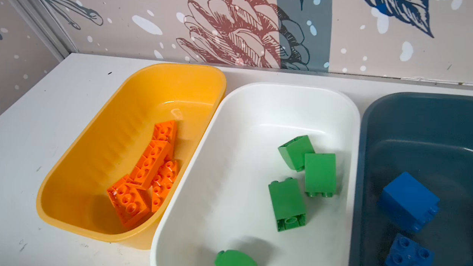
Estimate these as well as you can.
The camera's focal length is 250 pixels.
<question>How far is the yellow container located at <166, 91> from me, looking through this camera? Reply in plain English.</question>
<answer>The distance between the lens and the yellow container located at <166, 91> is 16.2 inches.</answer>
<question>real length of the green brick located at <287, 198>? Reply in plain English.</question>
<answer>In the real world, the longest dimension of the green brick located at <287, 198> is about 1.9 inches.</answer>
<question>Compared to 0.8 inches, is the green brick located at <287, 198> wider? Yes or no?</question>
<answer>Yes</answer>
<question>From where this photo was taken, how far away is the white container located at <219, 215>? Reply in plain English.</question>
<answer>The camera is separated from the white container located at <219, 215> by 11.7 inches.</answer>
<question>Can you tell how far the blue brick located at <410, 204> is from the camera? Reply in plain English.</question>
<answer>The camera is separated from the blue brick located at <410, 204> by 9.4 inches.</answer>
